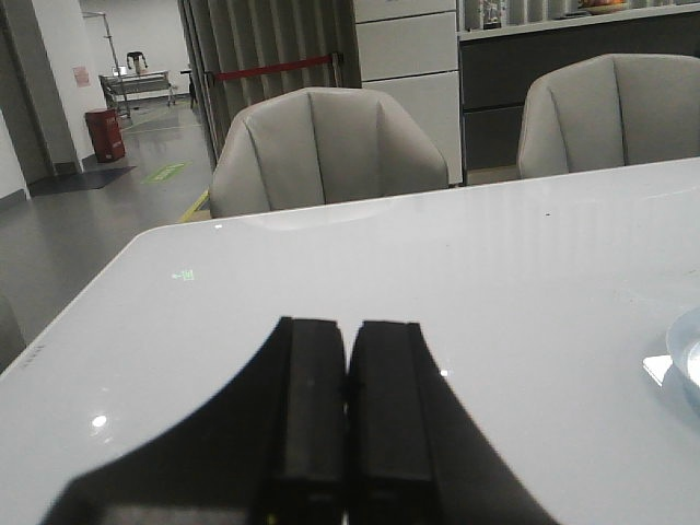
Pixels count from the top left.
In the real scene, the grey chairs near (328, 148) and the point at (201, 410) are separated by 110.8 centimetres, point to point.
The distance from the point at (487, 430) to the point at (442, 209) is 50.8 centimetres.
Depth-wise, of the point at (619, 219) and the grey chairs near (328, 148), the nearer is the point at (619, 219).
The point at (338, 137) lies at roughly 115.9 centimetres from the camera.
